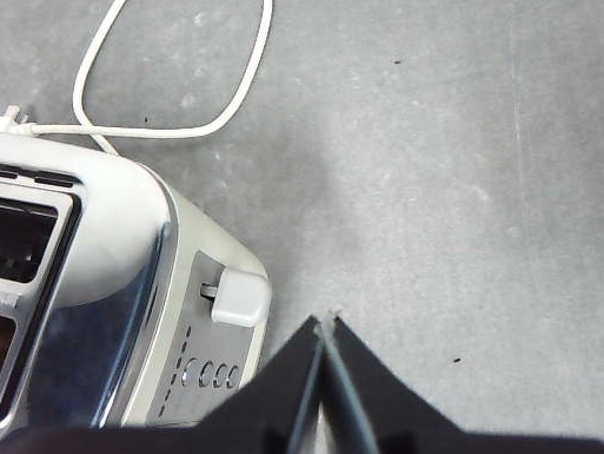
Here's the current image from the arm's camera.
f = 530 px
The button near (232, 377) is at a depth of 33cm.
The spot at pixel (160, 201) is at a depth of 25cm.
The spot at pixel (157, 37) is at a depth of 51cm.
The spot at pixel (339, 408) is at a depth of 10cm.
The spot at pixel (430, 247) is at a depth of 39cm.
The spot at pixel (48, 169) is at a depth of 26cm.
